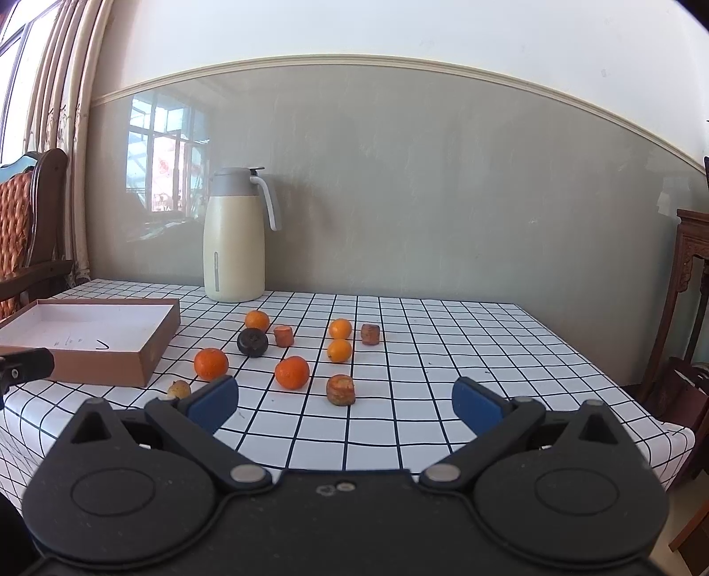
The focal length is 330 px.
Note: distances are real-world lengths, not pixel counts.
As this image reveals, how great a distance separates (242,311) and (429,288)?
0.419m

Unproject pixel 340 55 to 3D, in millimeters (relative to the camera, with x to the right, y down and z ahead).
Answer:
(-13, -572, 610)

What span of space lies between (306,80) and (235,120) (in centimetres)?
19.4

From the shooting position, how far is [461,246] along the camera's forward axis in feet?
2.363

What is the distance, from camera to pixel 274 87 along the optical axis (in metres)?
0.643

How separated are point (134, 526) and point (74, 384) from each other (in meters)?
0.412

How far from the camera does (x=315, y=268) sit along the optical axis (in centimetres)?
75.5

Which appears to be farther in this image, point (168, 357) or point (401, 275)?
point (401, 275)

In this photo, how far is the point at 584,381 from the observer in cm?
37.3

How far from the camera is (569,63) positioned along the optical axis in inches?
22.11

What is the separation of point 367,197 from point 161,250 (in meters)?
0.548

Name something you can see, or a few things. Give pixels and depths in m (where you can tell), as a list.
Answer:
- brown cardboard box (146,355): 0.340 m
- cream thermos jug (234,239): 0.611 m
- small tan fruit (178,390)
- dark round fruit (251,342): 0.429 m

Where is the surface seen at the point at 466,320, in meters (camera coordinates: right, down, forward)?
(0.235, 0.035, 0.613)

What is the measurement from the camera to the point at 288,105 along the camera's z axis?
2.149ft

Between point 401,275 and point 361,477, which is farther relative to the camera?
point 401,275

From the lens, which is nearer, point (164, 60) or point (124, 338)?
point (124, 338)

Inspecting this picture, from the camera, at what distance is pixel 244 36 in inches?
24.15

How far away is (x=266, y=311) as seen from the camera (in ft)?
2.015
